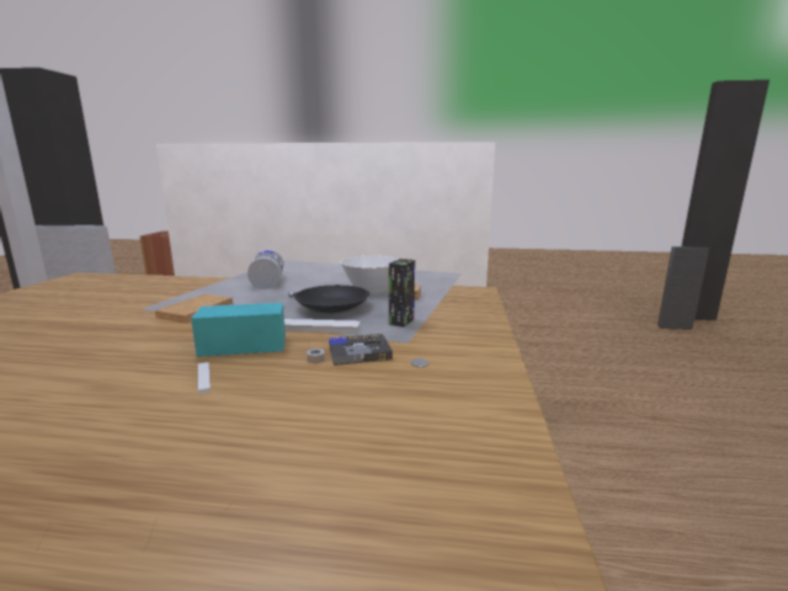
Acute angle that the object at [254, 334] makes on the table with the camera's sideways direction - 10 deg
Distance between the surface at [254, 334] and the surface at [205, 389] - 103 millimetres
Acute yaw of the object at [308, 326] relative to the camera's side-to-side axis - 5 deg
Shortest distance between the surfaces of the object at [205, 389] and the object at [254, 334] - 30 millimetres
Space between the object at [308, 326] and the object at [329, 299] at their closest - 31 millimetres
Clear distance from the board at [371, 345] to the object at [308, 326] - 35 millimetres
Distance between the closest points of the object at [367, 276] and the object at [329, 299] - 18 millimetres
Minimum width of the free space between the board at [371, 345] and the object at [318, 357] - 9 millimetres
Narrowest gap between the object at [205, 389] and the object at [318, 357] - 105 millimetres
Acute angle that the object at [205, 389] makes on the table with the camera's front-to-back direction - 23 deg
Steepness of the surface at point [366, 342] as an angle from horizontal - 6 deg
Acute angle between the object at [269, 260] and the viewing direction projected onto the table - 10 deg
